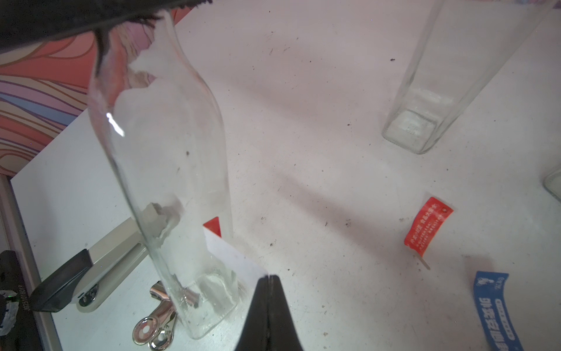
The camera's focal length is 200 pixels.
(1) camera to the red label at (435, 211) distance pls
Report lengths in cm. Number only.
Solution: 19.9
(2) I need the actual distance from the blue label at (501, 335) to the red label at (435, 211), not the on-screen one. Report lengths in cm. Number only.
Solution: 9.6
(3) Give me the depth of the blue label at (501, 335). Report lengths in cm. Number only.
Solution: 15.6
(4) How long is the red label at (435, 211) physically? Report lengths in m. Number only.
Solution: 0.054
